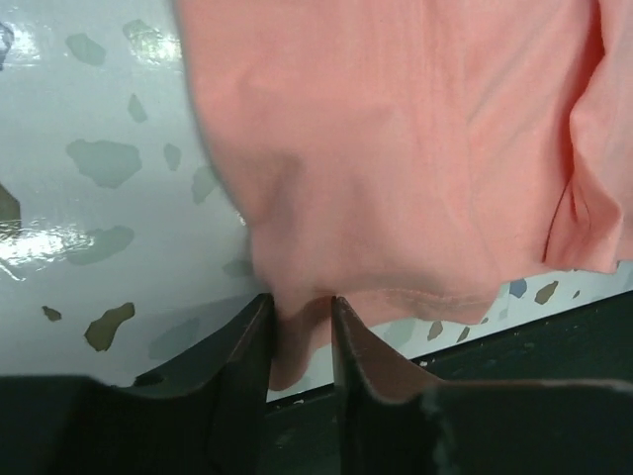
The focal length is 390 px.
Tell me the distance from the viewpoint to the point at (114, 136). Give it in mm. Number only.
118
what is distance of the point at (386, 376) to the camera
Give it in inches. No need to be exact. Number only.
3
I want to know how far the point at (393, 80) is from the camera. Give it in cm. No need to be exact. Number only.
15
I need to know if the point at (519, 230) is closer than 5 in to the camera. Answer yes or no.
No
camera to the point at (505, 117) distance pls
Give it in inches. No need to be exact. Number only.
7
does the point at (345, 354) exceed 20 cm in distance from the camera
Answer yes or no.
No
